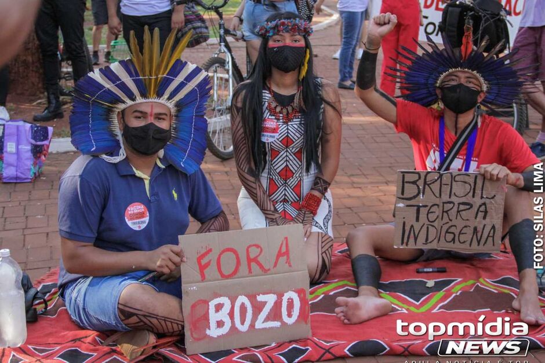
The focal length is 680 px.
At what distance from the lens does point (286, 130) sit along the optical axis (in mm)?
3914

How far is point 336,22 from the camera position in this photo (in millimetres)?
15398

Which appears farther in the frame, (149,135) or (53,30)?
(53,30)

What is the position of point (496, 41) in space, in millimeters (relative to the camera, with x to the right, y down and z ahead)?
(1846, -1151, 5566)

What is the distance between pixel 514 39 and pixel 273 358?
4914mm

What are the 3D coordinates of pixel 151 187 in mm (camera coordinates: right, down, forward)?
(-574, 27, 3193)

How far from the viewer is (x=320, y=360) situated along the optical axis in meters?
3.11

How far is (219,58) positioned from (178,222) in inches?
118

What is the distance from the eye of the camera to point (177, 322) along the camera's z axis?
10.1 ft

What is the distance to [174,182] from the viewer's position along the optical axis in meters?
3.31

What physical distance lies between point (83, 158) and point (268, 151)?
1204 mm

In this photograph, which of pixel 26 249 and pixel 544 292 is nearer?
pixel 544 292

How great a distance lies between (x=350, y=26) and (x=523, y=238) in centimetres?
565

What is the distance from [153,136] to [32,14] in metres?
2.09

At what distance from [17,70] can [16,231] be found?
382 centimetres

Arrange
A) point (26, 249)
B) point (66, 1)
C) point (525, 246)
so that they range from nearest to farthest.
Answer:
1. point (525, 246)
2. point (26, 249)
3. point (66, 1)

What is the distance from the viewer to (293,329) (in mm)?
3162

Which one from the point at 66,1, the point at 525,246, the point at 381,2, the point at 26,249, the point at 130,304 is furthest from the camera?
the point at 381,2

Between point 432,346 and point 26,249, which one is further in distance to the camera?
point 26,249

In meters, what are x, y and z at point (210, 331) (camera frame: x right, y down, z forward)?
(-0.28, 0.68, 3.07)

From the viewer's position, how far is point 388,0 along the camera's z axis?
7.40 meters

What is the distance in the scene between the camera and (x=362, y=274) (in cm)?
364

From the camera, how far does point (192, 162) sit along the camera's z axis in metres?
3.33
